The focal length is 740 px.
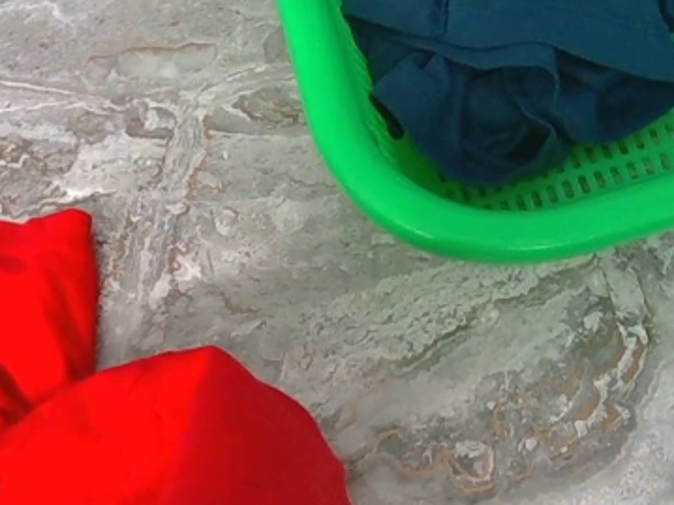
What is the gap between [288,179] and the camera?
1.120 ft

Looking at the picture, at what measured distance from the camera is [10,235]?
1.106ft

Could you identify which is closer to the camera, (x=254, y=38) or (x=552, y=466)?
(x=552, y=466)

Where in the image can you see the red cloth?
(143,483)

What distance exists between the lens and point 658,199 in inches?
8.64

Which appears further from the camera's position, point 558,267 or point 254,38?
point 254,38

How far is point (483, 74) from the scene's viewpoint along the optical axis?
313 mm

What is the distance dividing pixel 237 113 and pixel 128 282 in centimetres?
9.7

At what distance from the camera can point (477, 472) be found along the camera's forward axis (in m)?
0.288

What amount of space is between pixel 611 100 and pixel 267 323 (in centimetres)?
16.7

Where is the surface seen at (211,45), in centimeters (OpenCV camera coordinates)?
(-6.4, -10.3, 37.1)

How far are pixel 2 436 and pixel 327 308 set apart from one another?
0.474 ft

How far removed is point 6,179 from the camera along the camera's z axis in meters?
0.357

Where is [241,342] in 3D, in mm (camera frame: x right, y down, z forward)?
(-42, 39, 316)

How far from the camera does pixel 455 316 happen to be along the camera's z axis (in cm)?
31.1

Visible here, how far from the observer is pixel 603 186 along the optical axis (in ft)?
1.051

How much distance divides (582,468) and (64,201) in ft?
0.849

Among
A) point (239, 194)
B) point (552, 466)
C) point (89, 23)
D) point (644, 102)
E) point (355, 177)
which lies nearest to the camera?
point (355, 177)
